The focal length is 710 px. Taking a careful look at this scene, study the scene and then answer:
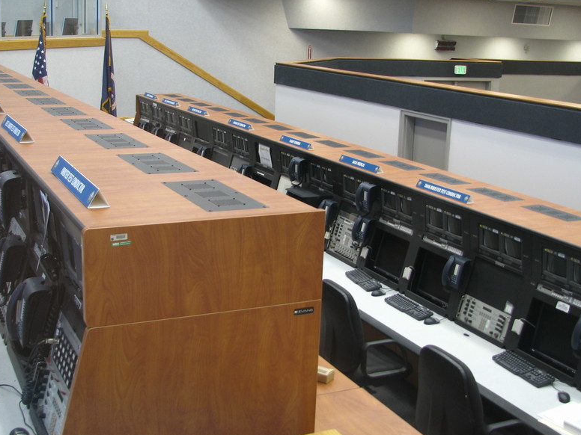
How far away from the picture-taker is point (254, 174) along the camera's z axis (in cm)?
628

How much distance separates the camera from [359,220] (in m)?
4.80

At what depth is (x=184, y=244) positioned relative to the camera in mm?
1746

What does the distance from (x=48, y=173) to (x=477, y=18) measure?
12371mm

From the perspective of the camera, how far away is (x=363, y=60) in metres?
10.5

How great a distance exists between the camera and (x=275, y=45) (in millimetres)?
13781

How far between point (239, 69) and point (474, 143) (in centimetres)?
780

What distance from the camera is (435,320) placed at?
13.3 ft

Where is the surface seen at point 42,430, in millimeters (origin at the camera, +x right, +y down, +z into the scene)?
(-734, 629, 2089)

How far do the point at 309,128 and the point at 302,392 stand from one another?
24.1ft

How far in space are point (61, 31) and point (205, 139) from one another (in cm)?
516

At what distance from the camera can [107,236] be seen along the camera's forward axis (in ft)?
5.42

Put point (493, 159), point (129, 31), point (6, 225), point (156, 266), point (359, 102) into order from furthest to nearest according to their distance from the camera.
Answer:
point (129, 31) → point (359, 102) → point (493, 159) → point (6, 225) → point (156, 266)

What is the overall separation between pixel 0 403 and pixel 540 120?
4761 millimetres

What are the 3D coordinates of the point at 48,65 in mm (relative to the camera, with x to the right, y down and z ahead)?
(-3617, -2275, 10428)

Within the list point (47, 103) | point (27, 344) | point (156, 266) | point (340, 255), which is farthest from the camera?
point (340, 255)

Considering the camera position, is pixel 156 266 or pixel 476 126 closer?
pixel 156 266

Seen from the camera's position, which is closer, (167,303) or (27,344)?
(167,303)

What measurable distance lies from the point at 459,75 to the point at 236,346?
9744 mm

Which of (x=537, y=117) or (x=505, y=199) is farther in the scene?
(x=537, y=117)

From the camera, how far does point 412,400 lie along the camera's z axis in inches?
169

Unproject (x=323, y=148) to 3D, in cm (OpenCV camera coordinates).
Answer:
(26, -54, 547)

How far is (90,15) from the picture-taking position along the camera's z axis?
471 inches
